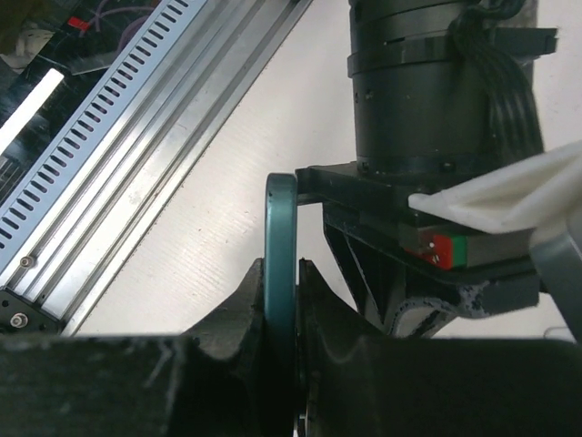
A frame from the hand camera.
Operator: depth from camera for pixel x=308, y=151
Give it in centimeters. Round it. Say it as you would aloud.
Robot: forty-one centimetres
Operator: Which one is closer up, pixel x=334, y=118 or pixel x=577, y=217?
Robot: pixel x=577, y=217
Operator: How long would a straight line from pixel x=334, y=118 to pixel x=398, y=117 be in centimeters? Round it. Say it as you would aloud.
Robot: thirty-one centimetres
Operator: Relative to the camera, is pixel x=499, y=96 farther off than pixel x=25, y=90?
Robot: no
Operator: Is the separation between pixel x=398, y=117 and the camera under 7.8 centimetres?
Robot: no
